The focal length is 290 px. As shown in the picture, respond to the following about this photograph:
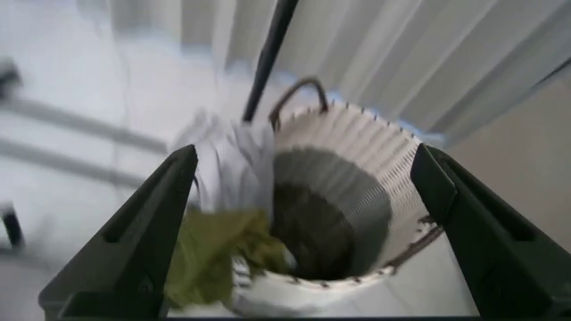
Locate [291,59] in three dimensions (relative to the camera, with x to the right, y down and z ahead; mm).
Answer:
(30, -429, 1210)

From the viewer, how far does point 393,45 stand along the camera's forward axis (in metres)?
1.048

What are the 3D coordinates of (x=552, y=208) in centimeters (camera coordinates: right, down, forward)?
(78.5, 13.9, 82.4)

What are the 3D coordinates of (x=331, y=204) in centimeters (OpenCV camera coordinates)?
(13.3, 12.4, 81.1)

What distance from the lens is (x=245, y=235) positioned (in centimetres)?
34.8

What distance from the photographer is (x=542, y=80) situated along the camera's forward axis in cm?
112.4

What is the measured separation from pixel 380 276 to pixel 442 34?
0.980 metres

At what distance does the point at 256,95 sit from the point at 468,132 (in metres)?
1.003

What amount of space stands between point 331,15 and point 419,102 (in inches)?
22.24

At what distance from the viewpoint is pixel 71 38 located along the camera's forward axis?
1033mm

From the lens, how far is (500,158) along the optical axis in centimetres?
100.8

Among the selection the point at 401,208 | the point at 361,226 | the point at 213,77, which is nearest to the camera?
the point at 401,208

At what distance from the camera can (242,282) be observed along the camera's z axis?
1.049 feet

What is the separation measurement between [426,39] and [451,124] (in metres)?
0.508

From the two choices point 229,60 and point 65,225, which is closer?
point 65,225

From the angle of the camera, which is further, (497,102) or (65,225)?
(497,102)

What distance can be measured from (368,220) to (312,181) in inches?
6.91

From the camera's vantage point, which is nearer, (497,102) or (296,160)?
(296,160)

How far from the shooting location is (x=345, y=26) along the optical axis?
1052 mm

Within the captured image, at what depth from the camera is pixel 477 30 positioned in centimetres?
99.7

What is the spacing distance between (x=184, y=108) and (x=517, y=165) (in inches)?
45.80

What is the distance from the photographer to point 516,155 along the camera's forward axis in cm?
96.3

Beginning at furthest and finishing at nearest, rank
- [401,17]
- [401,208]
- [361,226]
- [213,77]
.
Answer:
[213,77] > [401,17] > [361,226] > [401,208]
